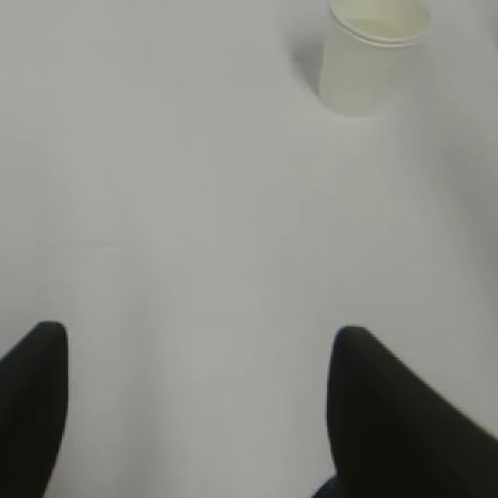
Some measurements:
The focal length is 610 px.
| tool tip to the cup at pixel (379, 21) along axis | 16 in |
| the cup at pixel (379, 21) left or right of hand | right |
